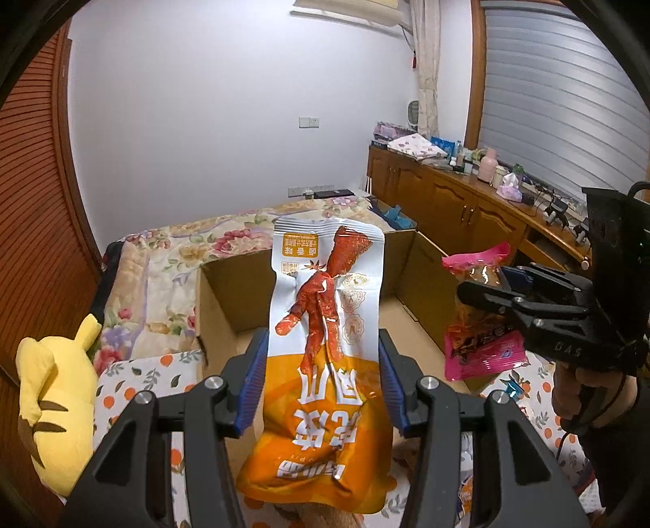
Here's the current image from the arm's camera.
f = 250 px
Q1. In this picture, how far from the camera is pixel (x=430, y=303)?
A1. 34.1 cm.

Q2. What's the distance between pixel (x=311, y=134) and pixel (x=289, y=267)?
A2. 199.8 cm.

Q3. Depth to pixel (x=252, y=299), please.
A3. 31.7 cm.

Q4. distance camera pixel (x=354, y=208)
A4. 137.8 cm.

Q5. Find the depth of pixel (x=252, y=267).
A5. 29.2 cm.

Q6. Is the camera more than 30 cm away from pixel (x=289, y=267)?
A6. No.

Q7. Along the viewing direction, how far away is pixel (x=282, y=171)?
A7. 191.6 cm.

Q8. Check whether the distance from the camera to pixel (x=311, y=134) is below 400 cm.
A8. Yes.

